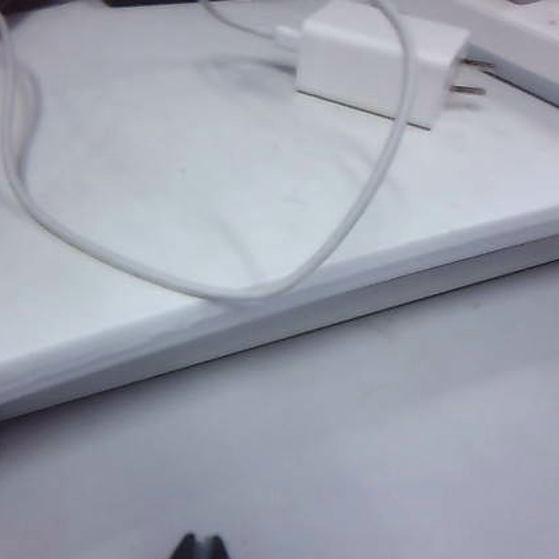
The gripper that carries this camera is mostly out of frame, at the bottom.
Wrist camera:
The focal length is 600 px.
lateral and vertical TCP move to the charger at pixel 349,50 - 0.044 m to the right and 0.047 m up.
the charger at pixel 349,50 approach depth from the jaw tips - 0.208 m.
